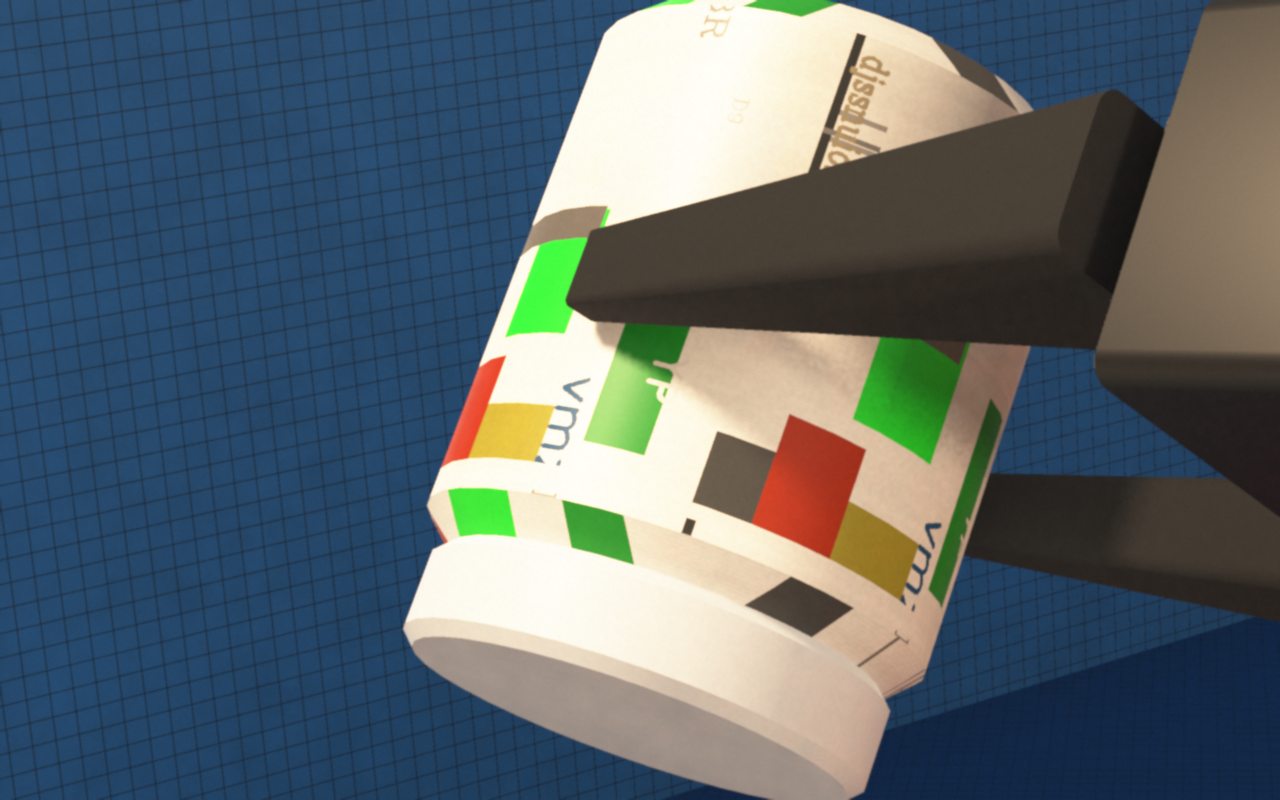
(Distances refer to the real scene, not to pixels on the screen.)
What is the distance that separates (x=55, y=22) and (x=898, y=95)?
7.014 ft

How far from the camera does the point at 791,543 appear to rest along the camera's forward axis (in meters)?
0.385

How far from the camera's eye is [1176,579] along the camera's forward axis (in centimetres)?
40.9

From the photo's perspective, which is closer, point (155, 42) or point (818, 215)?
point (818, 215)

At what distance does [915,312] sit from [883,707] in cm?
8.5

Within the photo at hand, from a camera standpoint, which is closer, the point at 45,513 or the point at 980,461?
the point at 980,461

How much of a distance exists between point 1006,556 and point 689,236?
0.092m

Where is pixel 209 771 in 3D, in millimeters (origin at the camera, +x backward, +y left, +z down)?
(-2652, 391, 338)

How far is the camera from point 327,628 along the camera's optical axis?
8.829 feet

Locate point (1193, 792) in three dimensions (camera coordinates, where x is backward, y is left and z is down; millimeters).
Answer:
(-2843, -539, 382)

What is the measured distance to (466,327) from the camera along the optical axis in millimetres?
2714

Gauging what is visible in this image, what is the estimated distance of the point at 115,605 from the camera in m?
2.575

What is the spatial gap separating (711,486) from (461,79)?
7.578 ft

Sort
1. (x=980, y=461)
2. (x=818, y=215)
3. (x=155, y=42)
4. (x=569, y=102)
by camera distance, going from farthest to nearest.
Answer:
(x=569, y=102), (x=155, y=42), (x=980, y=461), (x=818, y=215)

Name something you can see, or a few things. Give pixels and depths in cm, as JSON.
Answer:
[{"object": "jar", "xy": [716, 465], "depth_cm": 38.5}]

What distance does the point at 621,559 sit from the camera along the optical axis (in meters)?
0.387

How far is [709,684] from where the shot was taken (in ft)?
1.251

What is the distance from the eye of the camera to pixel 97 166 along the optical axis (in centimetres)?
249.5
